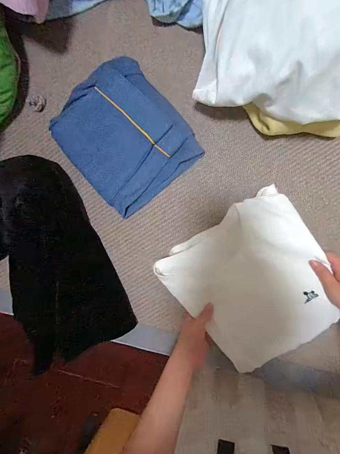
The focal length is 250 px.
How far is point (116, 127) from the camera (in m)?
0.49
